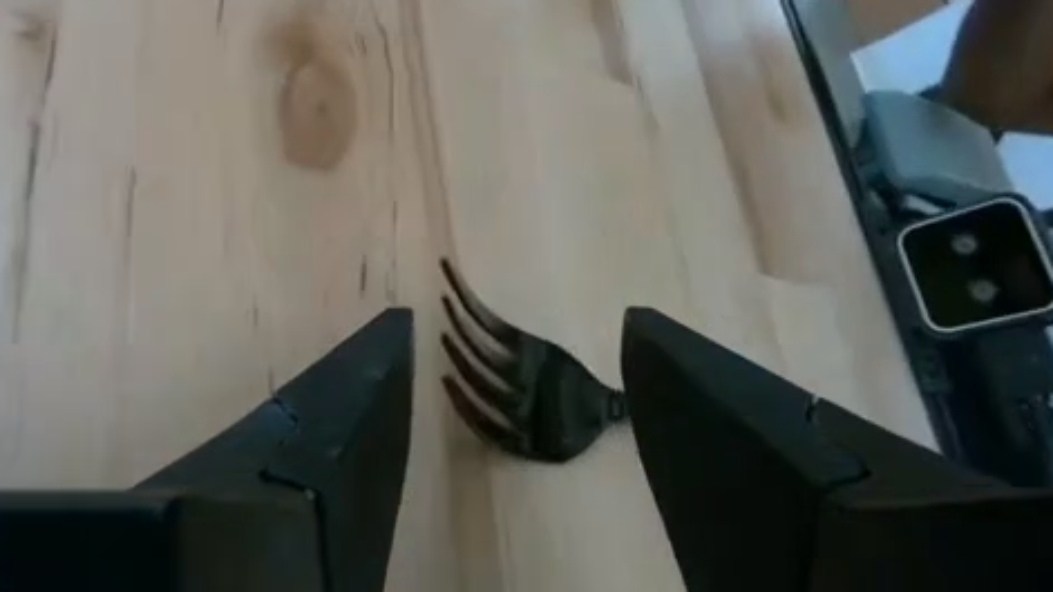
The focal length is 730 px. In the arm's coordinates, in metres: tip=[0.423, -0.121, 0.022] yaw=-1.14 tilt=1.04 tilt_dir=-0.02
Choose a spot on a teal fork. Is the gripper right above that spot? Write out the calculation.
Teal fork: at (510, 394)
Spot straight below the gripper: (410, 393)
Error right in the image ≈ 0.023 m
Error up in the image ≈ 0.004 m
Image right, in the arm's axes = (cos(yaw), sin(yaw)) = (cos(-1.14), sin(-1.14)) = (0.418, -0.909)
Image up, in the arm's axes = (-sin(yaw), cos(yaw)) = (0.909, 0.418)
Move = error right · image right + error up · image up = 0.023 · (0.418, -0.909) + 0.004 · (0.909, 0.418) = (0.013, -0.019) m
Target = tip + move = (0.423, -0.121) + (0.013, -0.019) = (0.436, -0.140) m
Distance to move = √(0.013² + (-0.019)²) = 0.023 m
Lined up (within 0.02 m)? 0.023 ≥ 0.02, so no
